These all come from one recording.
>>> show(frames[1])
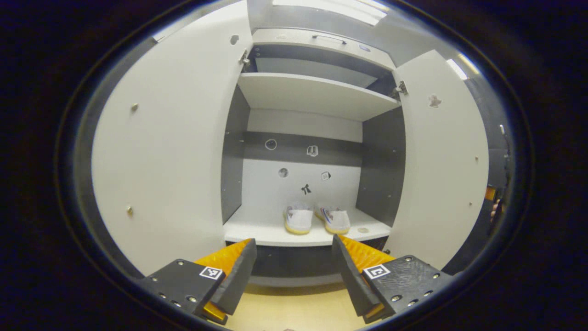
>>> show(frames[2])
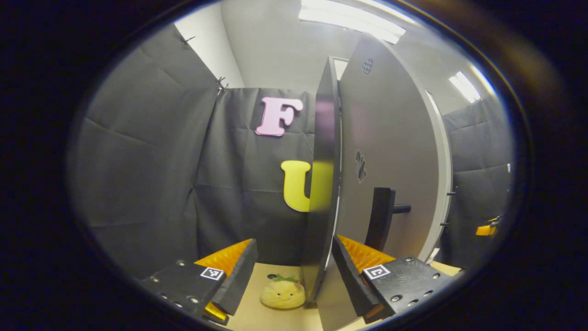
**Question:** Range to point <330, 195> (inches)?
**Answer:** 13.4 inches.

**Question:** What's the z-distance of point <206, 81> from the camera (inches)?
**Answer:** The depth is 28.8 inches.

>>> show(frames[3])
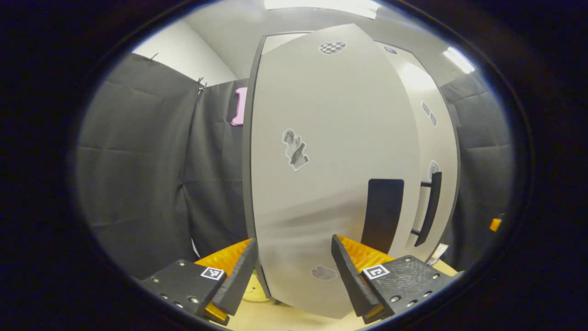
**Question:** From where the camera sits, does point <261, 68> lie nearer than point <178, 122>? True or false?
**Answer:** true

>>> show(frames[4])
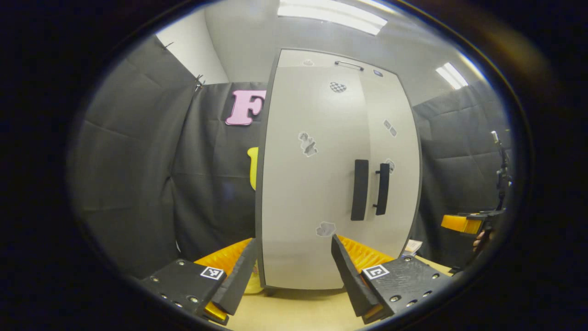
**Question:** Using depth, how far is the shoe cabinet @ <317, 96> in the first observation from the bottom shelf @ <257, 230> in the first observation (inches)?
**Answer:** They're about 19.0 inches apart.

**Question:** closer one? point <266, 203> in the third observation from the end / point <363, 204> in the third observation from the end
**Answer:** The nearer one is point <363, 204> in the third observation from the end.

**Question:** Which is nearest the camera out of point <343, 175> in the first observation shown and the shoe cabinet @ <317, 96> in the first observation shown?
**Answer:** Closer: the shoe cabinet @ <317, 96> in the first observation shown

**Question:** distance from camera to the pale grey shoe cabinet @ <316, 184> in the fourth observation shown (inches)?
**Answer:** The depth is 14.3 inches.

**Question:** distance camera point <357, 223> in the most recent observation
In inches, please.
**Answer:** I'd estimate 14.3 inches.

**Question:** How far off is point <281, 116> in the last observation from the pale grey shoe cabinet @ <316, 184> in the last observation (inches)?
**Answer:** Looks like 8.6 inches.

